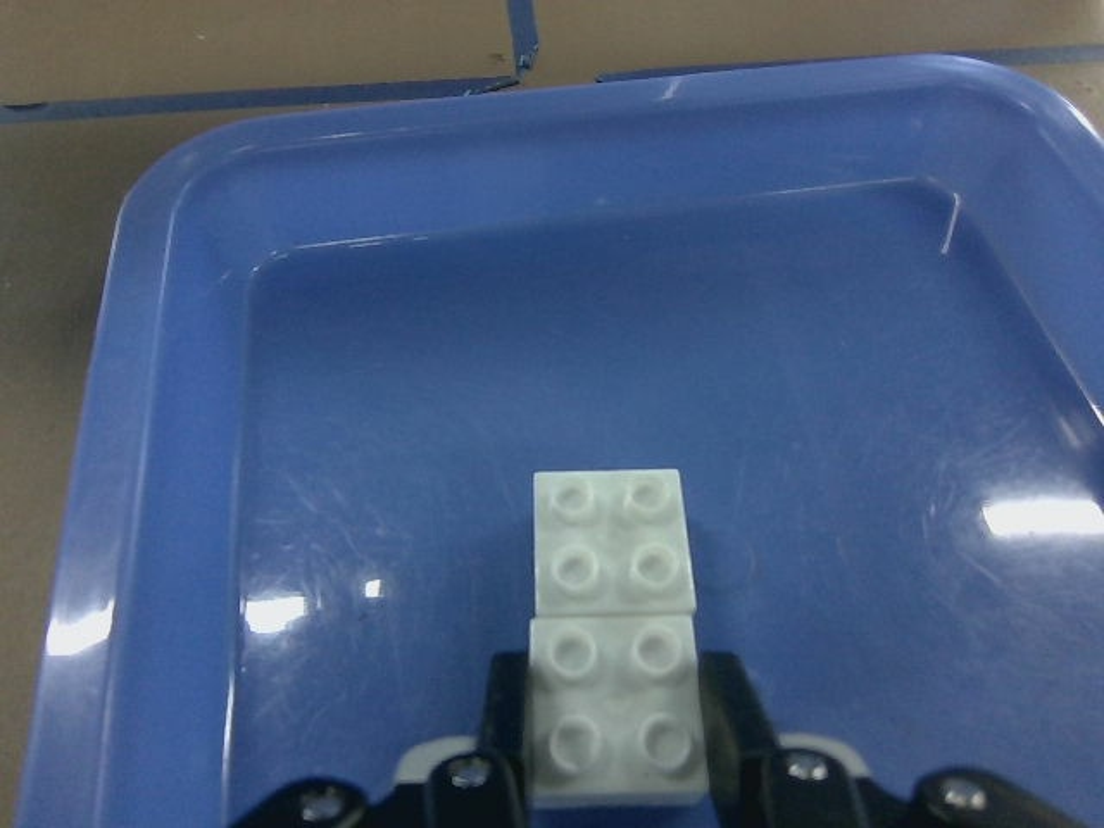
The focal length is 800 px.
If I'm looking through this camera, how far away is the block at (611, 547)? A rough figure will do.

around 17 centimetres

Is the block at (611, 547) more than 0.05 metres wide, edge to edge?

no

